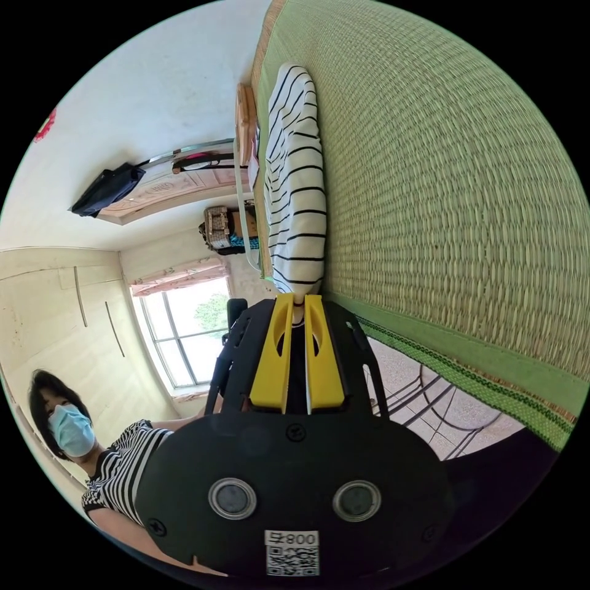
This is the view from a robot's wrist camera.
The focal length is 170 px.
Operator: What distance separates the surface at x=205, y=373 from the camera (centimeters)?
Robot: 328.6 centimeters.
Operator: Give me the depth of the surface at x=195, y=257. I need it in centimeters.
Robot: 252.9 centimeters.
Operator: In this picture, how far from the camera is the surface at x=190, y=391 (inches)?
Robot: 123.2 inches.
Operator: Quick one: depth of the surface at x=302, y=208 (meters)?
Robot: 0.163 meters.
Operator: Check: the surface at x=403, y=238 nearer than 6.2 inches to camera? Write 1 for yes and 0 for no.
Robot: 1
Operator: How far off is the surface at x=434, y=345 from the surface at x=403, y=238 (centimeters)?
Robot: 6.6 centimeters.
